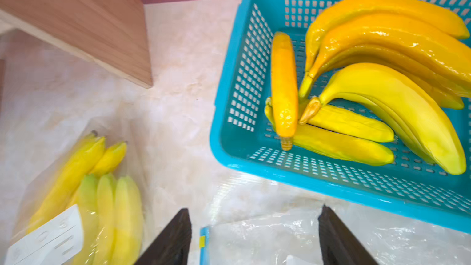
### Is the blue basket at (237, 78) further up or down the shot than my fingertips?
up

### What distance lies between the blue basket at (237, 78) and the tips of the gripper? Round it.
20 cm

